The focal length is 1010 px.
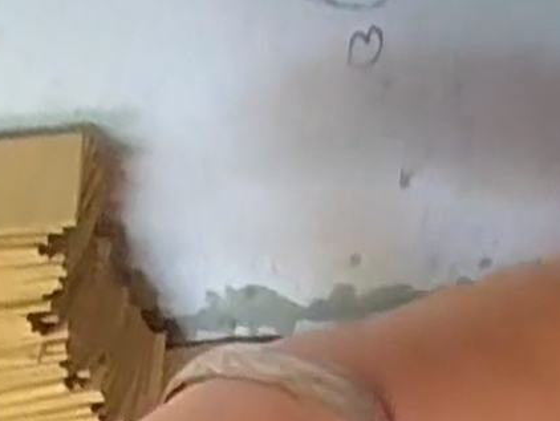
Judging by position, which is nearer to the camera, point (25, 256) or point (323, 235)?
point (25, 256)

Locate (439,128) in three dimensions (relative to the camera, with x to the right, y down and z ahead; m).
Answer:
(0.108, -0.055, 0.700)

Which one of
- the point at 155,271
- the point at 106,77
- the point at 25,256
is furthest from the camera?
the point at 155,271

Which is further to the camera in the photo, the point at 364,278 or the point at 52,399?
the point at 364,278

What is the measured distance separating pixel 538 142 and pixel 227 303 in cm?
25.6

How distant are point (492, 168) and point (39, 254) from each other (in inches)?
13.38

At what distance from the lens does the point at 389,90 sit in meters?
0.67

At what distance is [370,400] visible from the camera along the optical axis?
223 mm

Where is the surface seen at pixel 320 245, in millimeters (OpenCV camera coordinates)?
(30, 26, 757)

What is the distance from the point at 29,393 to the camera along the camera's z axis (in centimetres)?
58.8

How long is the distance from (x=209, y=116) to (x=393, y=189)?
14.5cm

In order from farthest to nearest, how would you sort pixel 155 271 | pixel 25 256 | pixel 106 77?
1. pixel 155 271
2. pixel 106 77
3. pixel 25 256

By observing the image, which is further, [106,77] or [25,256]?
[106,77]

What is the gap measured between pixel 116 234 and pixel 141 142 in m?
0.07

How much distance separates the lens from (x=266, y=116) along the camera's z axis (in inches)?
27.95

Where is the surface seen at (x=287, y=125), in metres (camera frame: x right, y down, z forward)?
(0.005, -0.059, 0.713)

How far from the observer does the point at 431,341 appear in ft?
0.96

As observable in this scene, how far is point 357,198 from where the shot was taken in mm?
738

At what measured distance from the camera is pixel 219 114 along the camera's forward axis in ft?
2.32

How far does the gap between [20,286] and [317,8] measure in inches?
10.85

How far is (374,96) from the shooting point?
2.241ft

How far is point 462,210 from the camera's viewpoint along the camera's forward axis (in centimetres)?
74.5

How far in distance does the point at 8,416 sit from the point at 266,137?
264 mm
